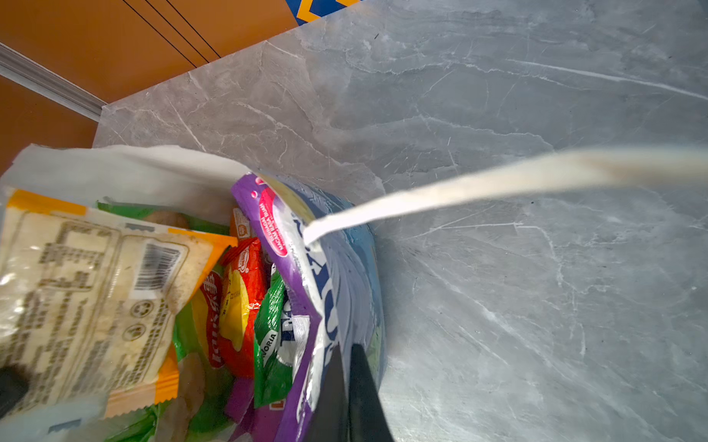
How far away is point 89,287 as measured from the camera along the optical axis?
10.1cm

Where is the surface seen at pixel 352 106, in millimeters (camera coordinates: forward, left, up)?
(405, 3, 171)

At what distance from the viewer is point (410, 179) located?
347 mm

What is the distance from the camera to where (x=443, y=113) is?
0.35m

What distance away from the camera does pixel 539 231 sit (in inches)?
11.39

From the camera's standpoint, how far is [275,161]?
1.408ft

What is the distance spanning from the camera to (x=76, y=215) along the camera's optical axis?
95 millimetres

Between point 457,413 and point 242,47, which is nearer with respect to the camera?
point 457,413

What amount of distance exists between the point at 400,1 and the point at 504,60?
20.5 centimetres

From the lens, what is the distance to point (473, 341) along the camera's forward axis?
0.29 meters

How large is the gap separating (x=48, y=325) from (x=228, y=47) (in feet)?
2.03

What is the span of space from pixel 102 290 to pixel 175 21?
1.983ft

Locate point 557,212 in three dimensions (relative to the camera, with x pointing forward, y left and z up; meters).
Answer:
(0.288, -0.221, 0.010)

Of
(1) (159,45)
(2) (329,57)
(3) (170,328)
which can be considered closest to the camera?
(3) (170,328)

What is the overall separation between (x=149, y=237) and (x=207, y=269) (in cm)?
4.4

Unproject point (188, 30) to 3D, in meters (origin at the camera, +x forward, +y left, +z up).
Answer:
(0.507, 0.339, 0.366)

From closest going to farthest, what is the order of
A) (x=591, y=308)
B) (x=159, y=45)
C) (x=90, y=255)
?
(x=90, y=255), (x=591, y=308), (x=159, y=45)

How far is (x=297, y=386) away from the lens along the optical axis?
0.399 ft

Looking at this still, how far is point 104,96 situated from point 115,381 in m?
0.85

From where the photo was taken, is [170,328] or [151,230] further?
[170,328]

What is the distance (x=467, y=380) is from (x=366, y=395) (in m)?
0.27

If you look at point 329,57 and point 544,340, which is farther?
point 329,57

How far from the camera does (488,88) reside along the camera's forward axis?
13.46 inches
